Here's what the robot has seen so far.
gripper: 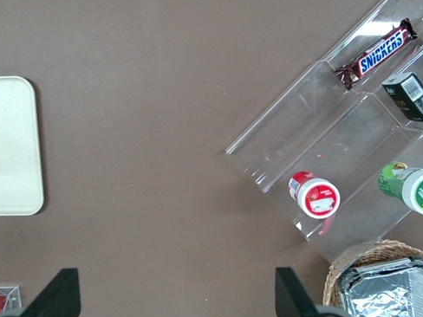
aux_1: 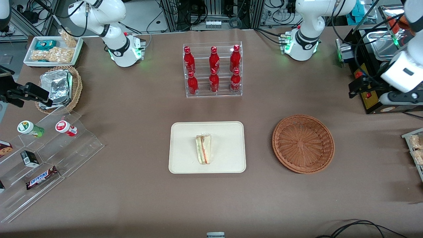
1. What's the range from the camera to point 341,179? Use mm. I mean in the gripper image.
That's 617 mm.
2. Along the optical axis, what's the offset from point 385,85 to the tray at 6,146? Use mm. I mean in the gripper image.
100 mm farther.
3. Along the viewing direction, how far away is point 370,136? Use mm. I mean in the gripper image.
608 mm, roughly.
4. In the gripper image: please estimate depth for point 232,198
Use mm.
Maybe 624 mm.
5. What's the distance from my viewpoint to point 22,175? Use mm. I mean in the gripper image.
The depth is 616 mm.
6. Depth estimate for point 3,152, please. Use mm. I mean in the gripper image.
Point 3,152 sits about 611 mm away.
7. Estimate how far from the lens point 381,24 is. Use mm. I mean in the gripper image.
It's roughly 573 mm from the lens.
